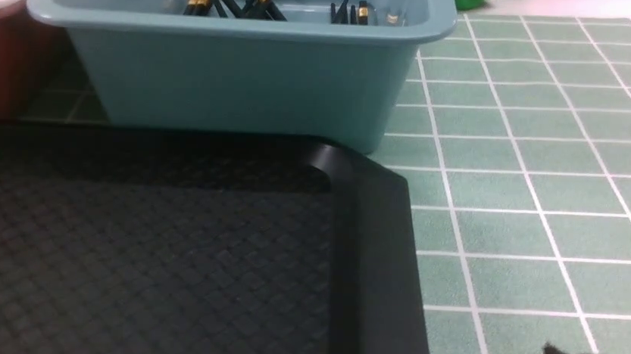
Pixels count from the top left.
Prompt: How far does point (579, 262) lie from the point of view of this shot, in centimeters?
Response: 34.3

Prompt: What's the z-distance of point (295, 293) from the camera, in centimeters?
Response: 31.8

Prompt: Judging from the image, how far is point (333, 267) from point (579, 262), in centimeters?
Response: 12.3

Prompt: How far is point (515, 111) from me, looking through this camera, in centimeters?
Response: 47.4

Prompt: How far is point (333, 267) from where the picture was taken, in centimeters?
Response: 33.1

Prompt: What's the depth of point (36, 302) in this frame, in centimeters?
Response: 31.3

